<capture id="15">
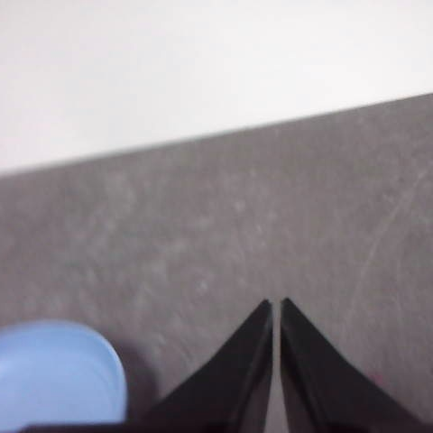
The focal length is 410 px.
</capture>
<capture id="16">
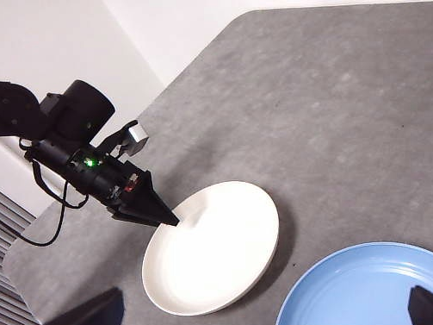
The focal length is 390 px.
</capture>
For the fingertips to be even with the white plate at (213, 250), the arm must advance 35.4 cm.
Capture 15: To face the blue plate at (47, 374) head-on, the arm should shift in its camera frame down.
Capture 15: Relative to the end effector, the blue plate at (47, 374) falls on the left.
